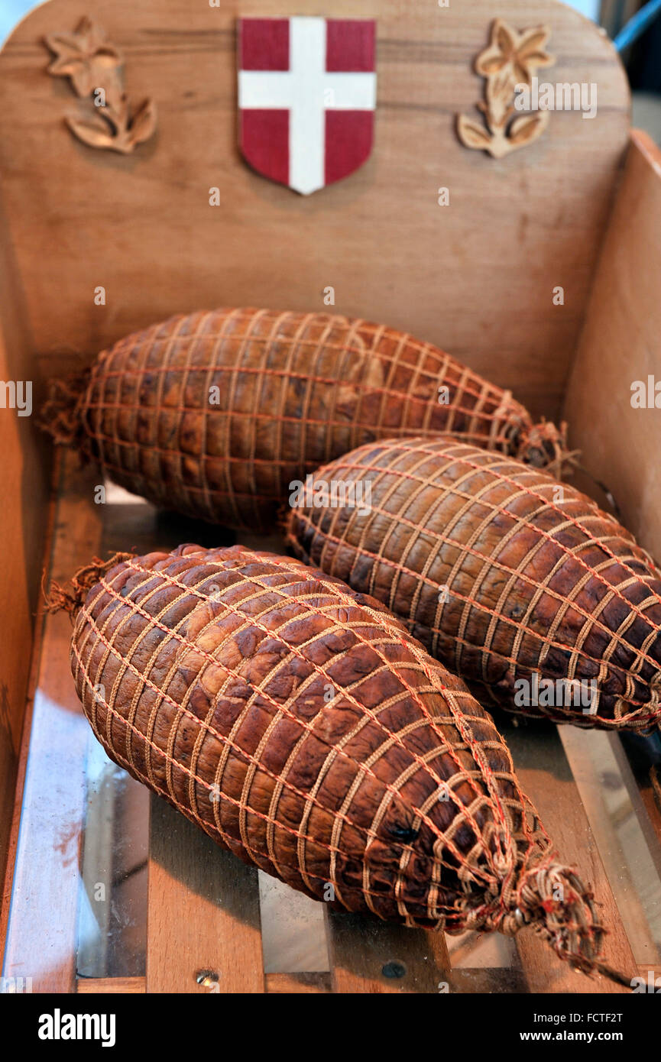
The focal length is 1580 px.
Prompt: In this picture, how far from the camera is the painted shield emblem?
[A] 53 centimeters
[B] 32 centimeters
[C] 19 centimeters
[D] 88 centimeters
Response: [D]

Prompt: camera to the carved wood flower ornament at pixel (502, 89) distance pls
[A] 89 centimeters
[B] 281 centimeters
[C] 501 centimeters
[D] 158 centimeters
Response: [A]

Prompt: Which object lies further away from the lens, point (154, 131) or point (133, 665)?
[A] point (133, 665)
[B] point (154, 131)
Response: [B]

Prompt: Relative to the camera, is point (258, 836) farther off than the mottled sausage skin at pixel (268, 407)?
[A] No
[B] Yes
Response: [A]

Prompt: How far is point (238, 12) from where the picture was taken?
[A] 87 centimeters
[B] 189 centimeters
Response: [A]

